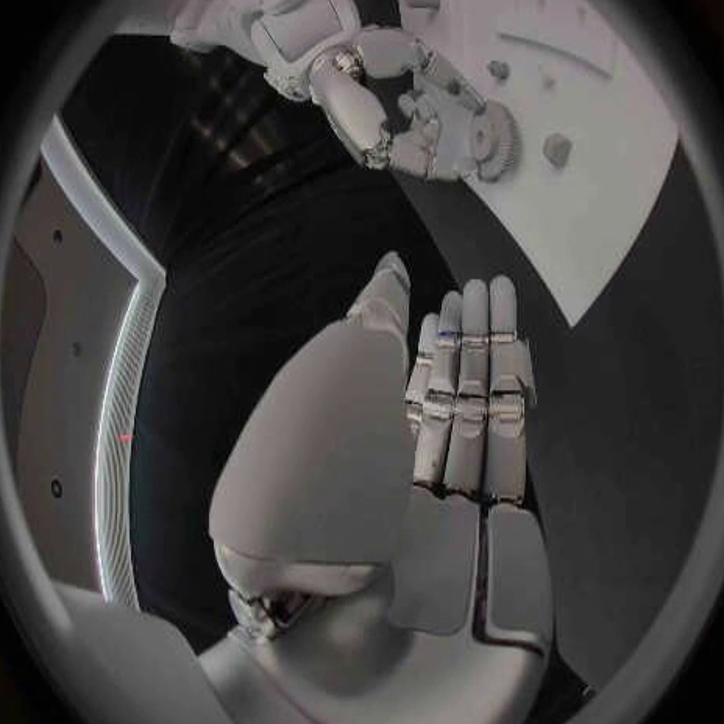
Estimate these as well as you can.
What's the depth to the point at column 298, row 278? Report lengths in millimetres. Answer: Roughly 872 millimetres
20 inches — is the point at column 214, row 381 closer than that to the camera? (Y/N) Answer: N
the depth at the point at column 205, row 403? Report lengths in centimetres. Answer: Roughly 75.5 centimetres
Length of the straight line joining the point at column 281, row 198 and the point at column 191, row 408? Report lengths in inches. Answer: Roughly 42.1 inches
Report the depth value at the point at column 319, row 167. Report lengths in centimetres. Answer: Roughly 111.0 centimetres
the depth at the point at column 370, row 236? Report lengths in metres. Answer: Roughly 0.885 metres
